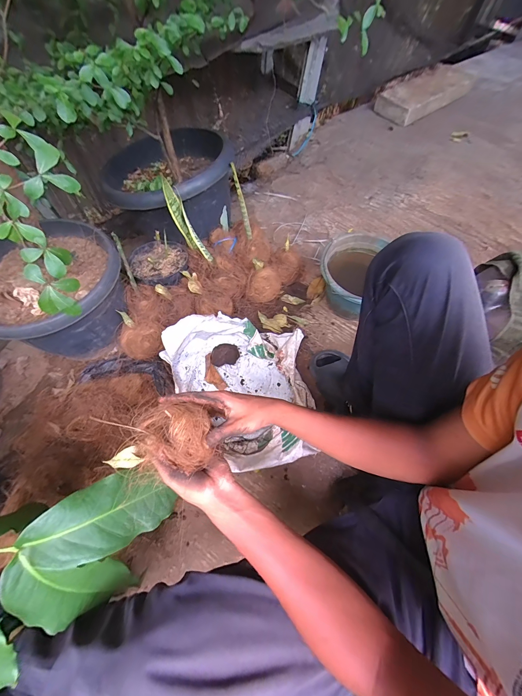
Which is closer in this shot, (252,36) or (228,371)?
(228,371)

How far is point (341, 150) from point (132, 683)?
5.105ft

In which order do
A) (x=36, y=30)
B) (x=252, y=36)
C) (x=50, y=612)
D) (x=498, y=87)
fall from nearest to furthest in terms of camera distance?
(x=50, y=612)
(x=36, y=30)
(x=252, y=36)
(x=498, y=87)

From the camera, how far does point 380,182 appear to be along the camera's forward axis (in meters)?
1.09

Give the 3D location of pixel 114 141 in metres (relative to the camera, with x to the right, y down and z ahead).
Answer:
(-0.431, -0.606, 0.786)

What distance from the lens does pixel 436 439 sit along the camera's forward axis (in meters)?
0.36

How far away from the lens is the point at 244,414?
38.2 centimetres

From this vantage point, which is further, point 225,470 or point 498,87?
point 498,87

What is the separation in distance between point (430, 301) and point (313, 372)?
1.346 ft

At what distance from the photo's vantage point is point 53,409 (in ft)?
2.23

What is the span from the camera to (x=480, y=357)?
356mm

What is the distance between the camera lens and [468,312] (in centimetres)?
33.8

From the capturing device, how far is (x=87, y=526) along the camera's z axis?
336mm

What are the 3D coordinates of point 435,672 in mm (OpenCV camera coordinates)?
(170, 317, 261)

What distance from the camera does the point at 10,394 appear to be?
725 millimetres

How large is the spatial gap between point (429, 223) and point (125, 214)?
1.04 metres

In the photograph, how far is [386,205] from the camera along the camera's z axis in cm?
104.3

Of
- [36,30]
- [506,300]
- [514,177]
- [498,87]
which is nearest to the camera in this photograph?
[506,300]

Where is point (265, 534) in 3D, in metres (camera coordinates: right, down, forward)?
(0.006, 0.232, 0.333)

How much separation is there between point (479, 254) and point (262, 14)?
1065 millimetres

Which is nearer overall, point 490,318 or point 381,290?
point 381,290

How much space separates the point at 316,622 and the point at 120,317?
69.5 cm

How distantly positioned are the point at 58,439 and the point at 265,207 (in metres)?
1.02
